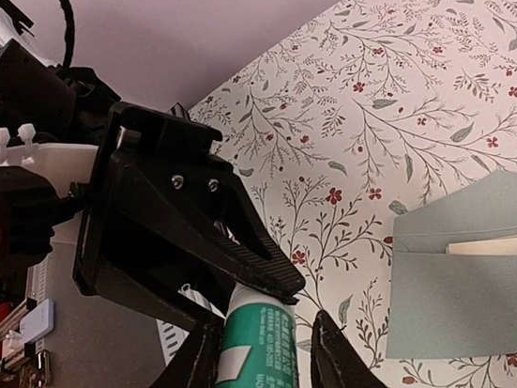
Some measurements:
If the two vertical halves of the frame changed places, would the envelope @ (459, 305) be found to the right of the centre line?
No.
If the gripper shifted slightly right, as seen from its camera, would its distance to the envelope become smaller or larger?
Smaller.
